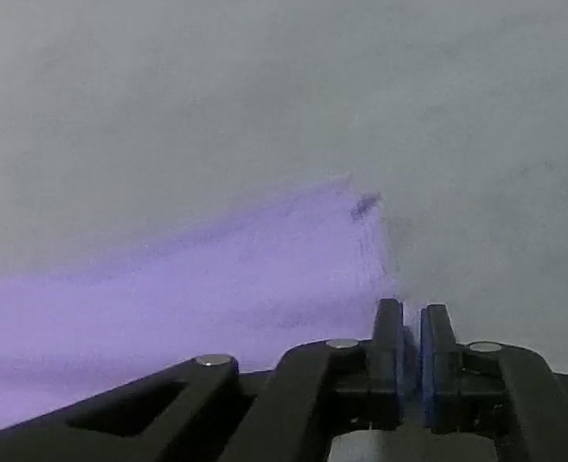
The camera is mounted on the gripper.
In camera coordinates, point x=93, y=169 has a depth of 315 millimetres.
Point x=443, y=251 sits 200 millimetres from the camera.
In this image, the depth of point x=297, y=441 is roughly 71 millimetres.
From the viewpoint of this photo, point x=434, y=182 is 227 millimetres away.
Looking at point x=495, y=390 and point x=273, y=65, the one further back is point x=273, y=65.
